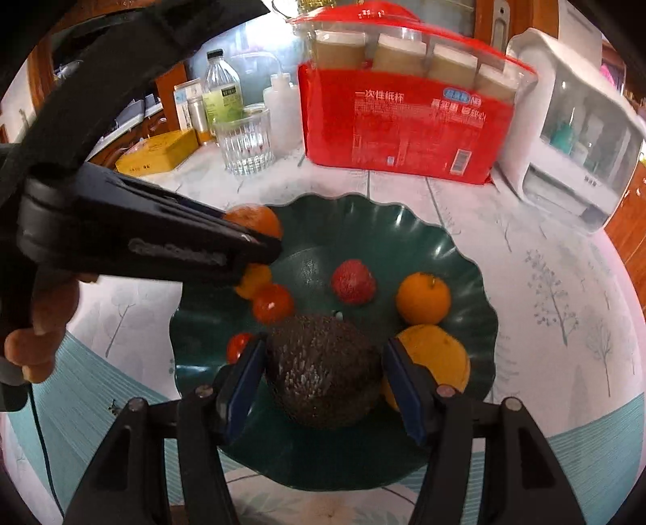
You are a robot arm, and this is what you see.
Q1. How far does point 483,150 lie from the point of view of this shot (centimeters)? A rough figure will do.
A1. about 25 centimeters

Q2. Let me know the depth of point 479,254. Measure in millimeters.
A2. about 224 millimeters

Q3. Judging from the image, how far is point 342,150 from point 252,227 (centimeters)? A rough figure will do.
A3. about 21 centimeters

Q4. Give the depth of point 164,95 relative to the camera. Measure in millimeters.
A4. about 372 millimeters

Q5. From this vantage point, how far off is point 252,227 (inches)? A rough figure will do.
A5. about 6 inches

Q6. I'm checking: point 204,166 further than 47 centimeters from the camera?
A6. no

